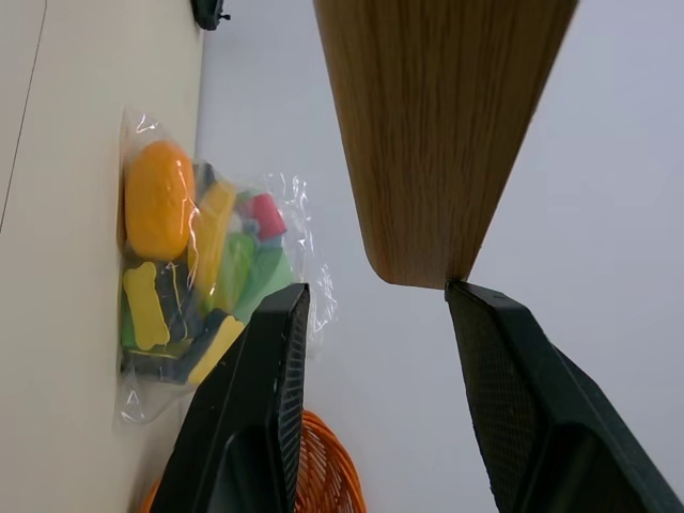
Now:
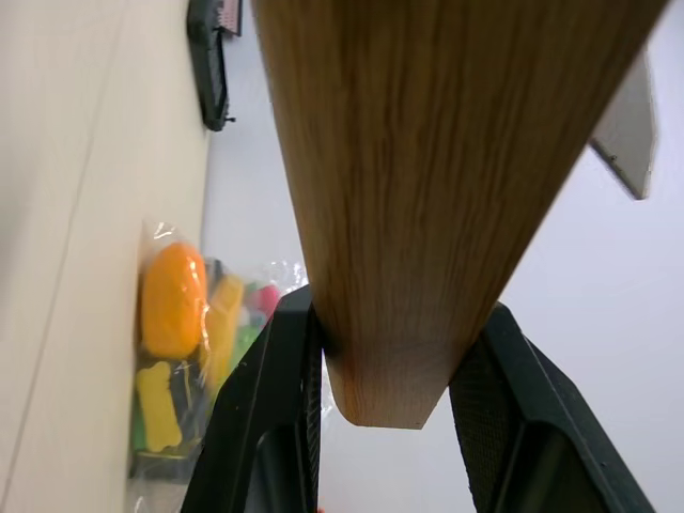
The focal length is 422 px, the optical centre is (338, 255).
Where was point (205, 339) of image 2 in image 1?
[193, 240]
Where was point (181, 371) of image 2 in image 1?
[168, 271]
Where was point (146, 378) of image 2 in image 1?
[133, 279]
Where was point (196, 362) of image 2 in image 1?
[183, 264]
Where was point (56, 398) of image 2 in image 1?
[31, 285]
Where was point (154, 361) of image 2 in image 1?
[140, 262]
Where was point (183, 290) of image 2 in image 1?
[168, 189]
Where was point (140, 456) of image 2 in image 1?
[130, 353]
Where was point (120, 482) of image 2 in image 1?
[111, 375]
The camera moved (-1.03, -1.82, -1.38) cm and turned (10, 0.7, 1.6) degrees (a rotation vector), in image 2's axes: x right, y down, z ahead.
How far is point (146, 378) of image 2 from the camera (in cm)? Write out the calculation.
Same point in image 1: (133, 279)
Lens distortion: small
With the camera's turn undone = (133, 279) rotated by (-10, -0.7, -1.6) degrees = (123, 361)
Disparity in x = 123 - 146 = -23 px
Pixels from centre = 123 - 338 = -215 px
Depth = (focal length * move right - pixels from centre * move ahead) / disparity = (422 * (-1.03) - (-215) * (-1.38)) / (-23) = (-434.66 - 296.7) / (-23) = -731.36 / (-23) = 31.8 cm
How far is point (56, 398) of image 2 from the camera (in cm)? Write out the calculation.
Same point in image 1: (31, 285)
Lens distortion: too large to triangulate
Depth ≈ 21.5 cm
